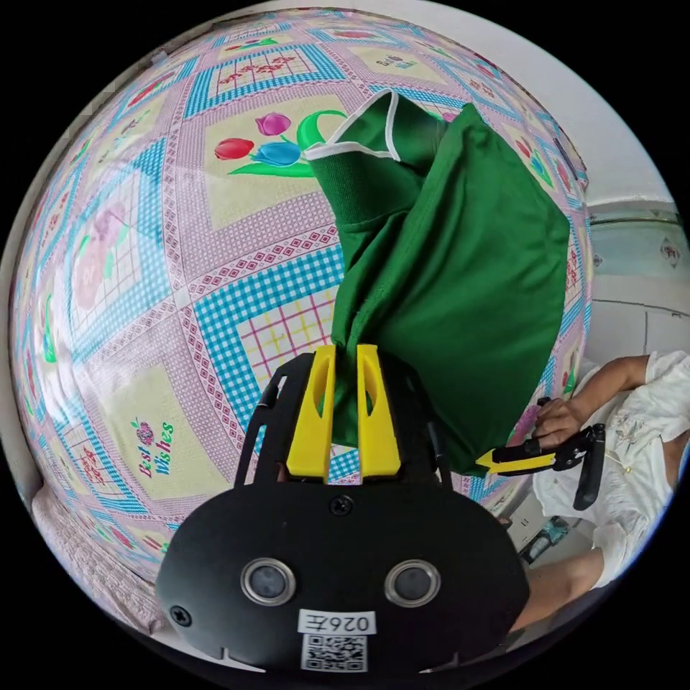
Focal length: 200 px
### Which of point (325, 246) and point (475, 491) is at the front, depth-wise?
point (325, 246)

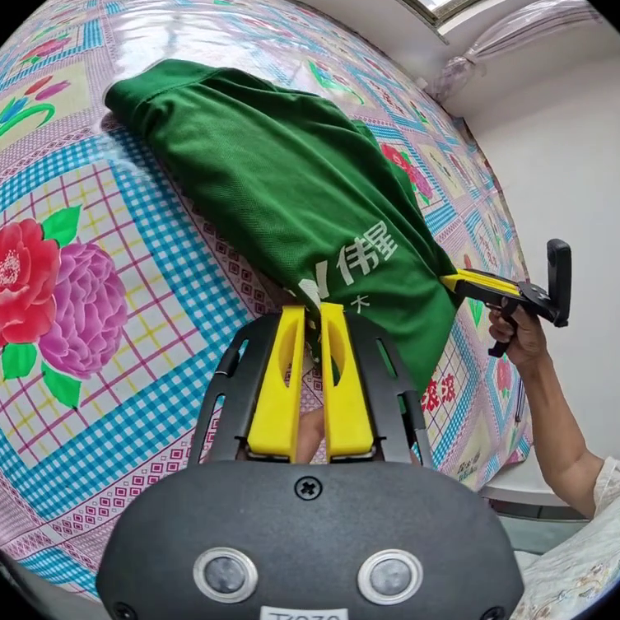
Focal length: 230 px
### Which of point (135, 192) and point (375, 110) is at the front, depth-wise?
point (135, 192)

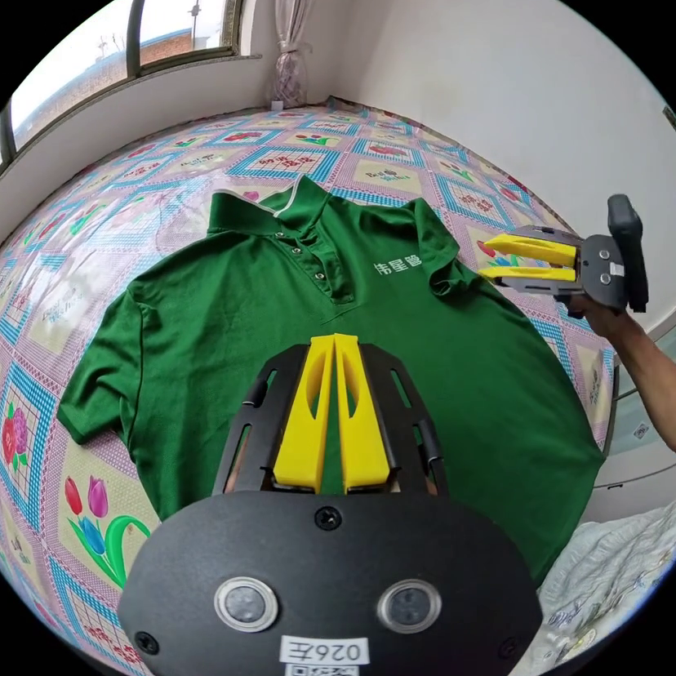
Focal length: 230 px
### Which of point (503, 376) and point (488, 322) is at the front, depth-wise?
point (503, 376)

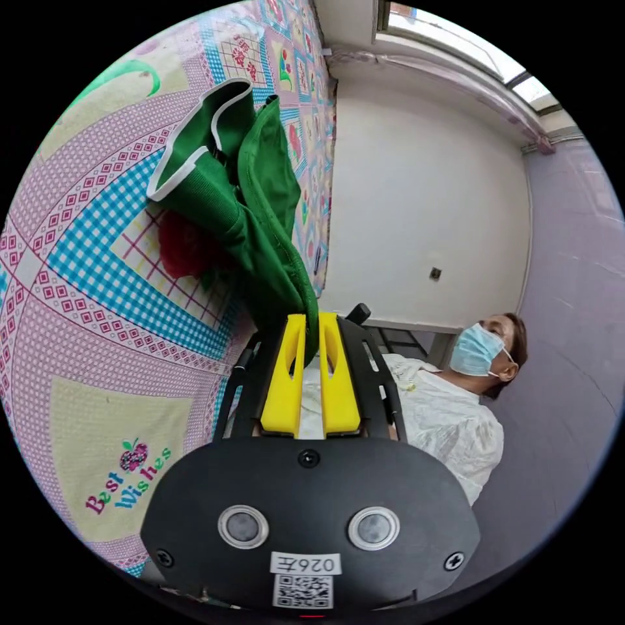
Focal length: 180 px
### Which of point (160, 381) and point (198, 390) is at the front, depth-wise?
point (160, 381)

